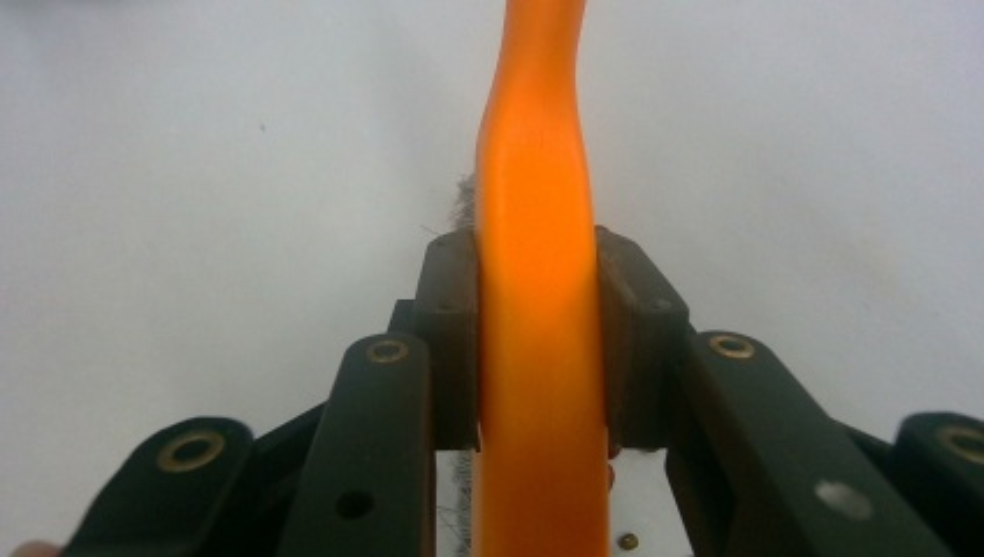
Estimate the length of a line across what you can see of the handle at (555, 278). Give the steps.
Actual size ≈ 2.0 cm
Endpoints: (481, 278), (597, 278)
Apparent size = 597 - 481 = 116 px
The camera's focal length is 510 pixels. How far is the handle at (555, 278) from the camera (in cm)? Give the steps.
Distance from the camera = focal length * actual size / apparent size = 510 * 2.0 / 116 = 8.8 cm
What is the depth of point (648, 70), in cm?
20.7
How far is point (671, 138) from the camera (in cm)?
19.5
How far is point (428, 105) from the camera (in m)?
0.206
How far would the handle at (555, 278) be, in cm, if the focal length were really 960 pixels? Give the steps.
Distance from the camera = focal length * actual size / apparent size = 960 * 2.0 / 116 = 16.6 cm
